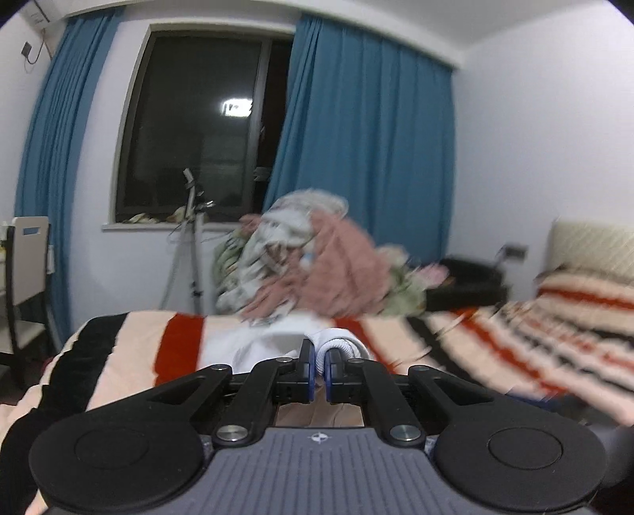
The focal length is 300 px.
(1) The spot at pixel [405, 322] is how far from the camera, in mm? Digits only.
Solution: 798
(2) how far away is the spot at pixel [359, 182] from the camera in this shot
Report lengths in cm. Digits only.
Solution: 188
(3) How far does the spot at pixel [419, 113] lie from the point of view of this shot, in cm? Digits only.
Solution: 192
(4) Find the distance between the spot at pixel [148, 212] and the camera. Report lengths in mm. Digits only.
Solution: 1614
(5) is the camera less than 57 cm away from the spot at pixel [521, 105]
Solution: Nope.
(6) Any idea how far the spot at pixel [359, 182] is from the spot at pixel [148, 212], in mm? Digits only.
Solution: 1391
